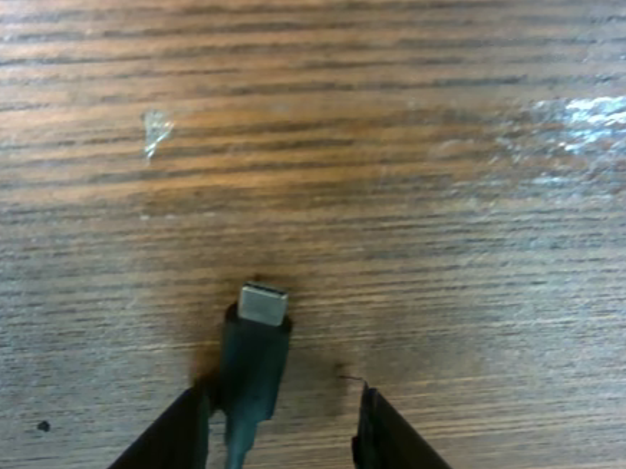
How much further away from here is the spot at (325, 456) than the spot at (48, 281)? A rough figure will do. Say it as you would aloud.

Three centimetres.

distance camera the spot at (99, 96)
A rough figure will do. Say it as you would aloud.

Seven centimetres.

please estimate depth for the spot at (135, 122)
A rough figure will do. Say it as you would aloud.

Seven centimetres.

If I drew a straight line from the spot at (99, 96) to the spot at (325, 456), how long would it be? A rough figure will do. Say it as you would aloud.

Nine centimetres.

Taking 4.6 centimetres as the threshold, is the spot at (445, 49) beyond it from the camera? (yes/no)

Yes.

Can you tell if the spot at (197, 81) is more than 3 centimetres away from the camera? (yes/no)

Yes.

